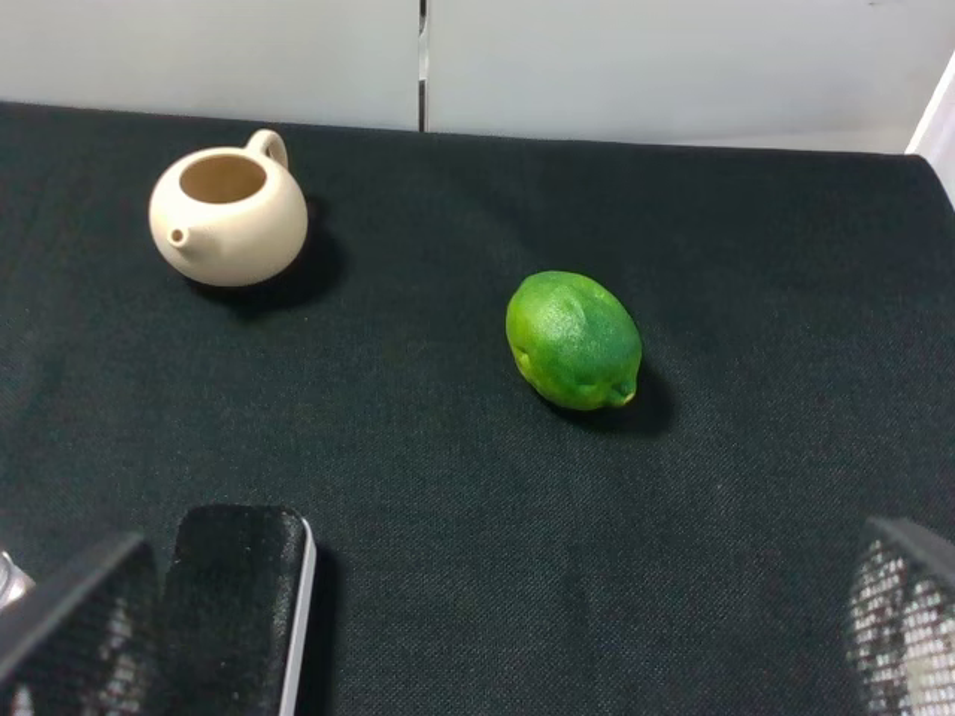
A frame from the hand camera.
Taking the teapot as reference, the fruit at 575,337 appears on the right side in the photo.
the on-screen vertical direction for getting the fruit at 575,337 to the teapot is up
